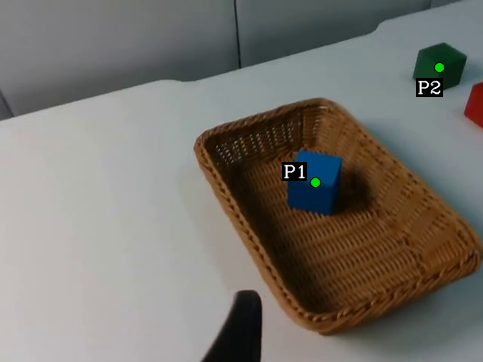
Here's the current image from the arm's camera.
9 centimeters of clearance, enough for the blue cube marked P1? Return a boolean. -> True
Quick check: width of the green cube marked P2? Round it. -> Looks like 7 centimeters.
